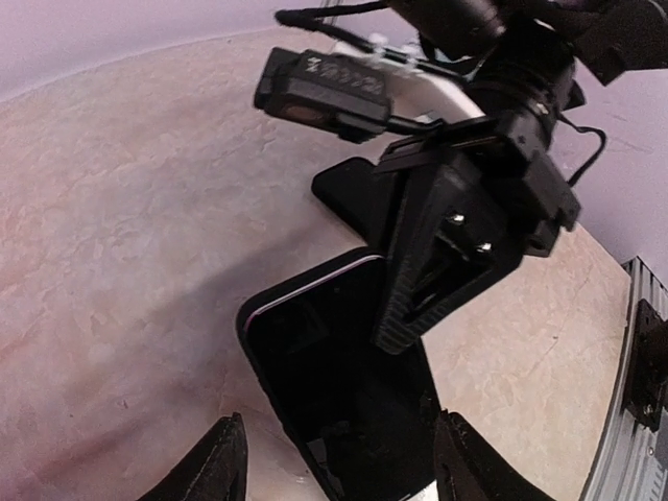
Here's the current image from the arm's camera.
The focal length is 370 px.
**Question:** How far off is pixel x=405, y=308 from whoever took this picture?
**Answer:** About 0.153 m.

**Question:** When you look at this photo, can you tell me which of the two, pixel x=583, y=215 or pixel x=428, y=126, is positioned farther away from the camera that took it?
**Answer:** Pixel x=583, y=215 sits farther back.

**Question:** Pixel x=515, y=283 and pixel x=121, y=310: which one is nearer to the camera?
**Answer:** Pixel x=121, y=310 is closest.

